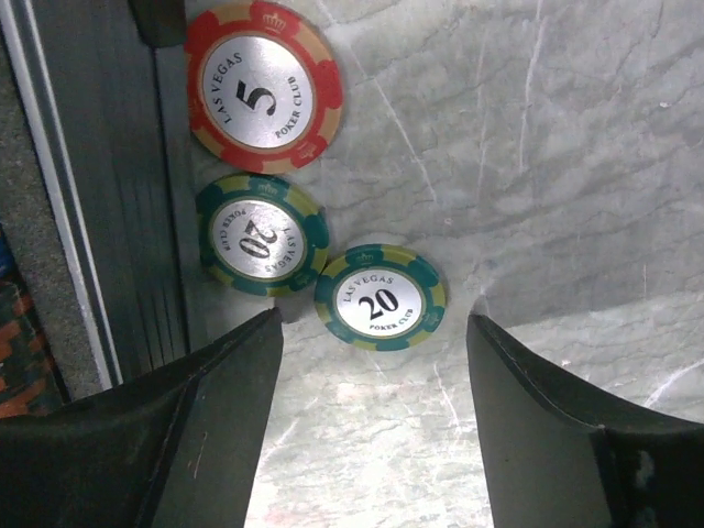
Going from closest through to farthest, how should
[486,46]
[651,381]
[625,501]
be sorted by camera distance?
[625,501], [486,46], [651,381]

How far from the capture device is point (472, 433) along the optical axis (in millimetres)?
181

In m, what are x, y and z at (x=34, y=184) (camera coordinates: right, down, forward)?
(-0.050, -0.013, 0.079)

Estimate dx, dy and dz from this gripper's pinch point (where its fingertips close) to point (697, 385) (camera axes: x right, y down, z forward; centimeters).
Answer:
(11.2, 2.4, 0.4)

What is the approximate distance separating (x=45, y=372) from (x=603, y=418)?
0.104 meters

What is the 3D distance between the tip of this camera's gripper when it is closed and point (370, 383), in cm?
3.3

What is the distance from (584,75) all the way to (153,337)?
0.380ft

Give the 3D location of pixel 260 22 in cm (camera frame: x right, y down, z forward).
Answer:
(-2.0, -5.3, 10.5)

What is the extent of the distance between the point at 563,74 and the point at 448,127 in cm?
2.9

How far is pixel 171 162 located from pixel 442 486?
0.171m

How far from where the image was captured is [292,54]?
108 mm

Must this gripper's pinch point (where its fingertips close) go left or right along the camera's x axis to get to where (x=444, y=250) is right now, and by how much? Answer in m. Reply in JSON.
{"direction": "right", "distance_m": 0.020}

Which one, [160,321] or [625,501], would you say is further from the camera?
[160,321]

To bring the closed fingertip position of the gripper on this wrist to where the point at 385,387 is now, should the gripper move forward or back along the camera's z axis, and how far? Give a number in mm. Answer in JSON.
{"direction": "forward", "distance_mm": 22}

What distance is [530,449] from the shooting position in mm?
77

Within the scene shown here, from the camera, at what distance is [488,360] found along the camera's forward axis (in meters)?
0.110

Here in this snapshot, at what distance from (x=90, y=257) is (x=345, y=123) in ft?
0.211

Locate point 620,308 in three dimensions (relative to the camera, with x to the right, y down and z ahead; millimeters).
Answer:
(82, 14, 139)

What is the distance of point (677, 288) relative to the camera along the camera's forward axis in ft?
0.436

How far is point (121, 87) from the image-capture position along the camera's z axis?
0.277 ft

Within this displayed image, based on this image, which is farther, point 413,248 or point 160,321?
point 413,248

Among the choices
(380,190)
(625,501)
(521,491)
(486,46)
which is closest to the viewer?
(625,501)

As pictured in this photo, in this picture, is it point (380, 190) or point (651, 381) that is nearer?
point (380, 190)

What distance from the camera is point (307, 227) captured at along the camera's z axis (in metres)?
0.134

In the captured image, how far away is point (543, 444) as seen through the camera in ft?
0.229

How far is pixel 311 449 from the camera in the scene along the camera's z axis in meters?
0.197

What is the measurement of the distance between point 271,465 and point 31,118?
0.571 ft
